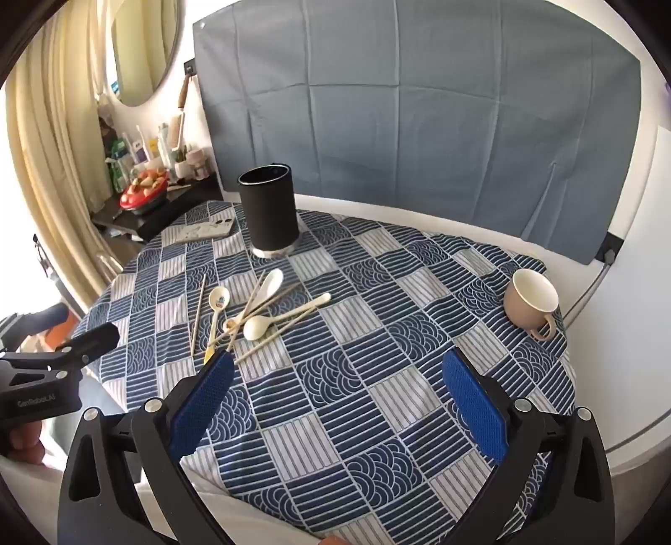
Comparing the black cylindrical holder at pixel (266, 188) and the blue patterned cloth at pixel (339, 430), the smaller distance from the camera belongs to the blue patterned cloth.
